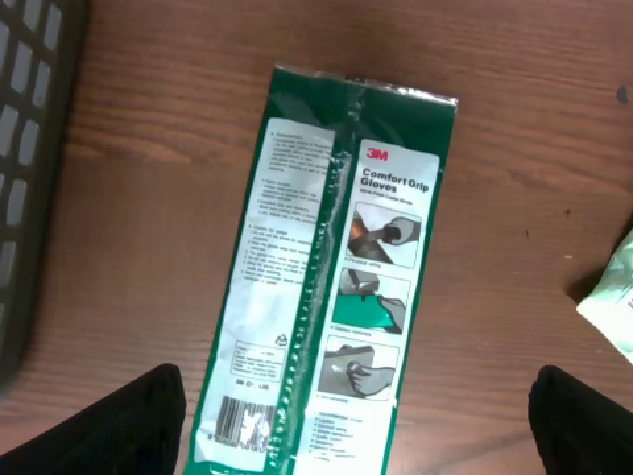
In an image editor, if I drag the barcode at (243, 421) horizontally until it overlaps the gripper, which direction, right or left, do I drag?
Right.
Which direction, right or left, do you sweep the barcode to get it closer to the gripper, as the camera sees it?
Right.
